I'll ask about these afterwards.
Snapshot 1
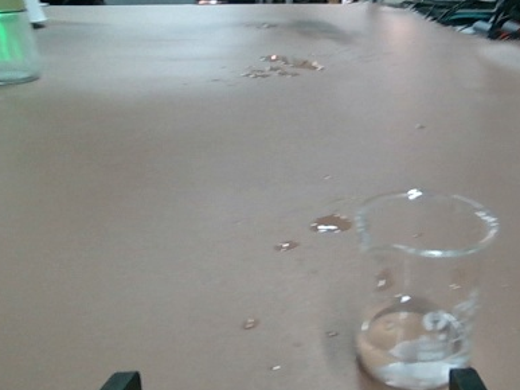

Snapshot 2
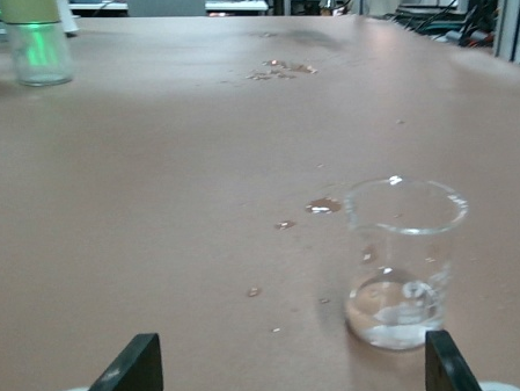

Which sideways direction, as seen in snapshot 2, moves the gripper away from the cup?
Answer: left
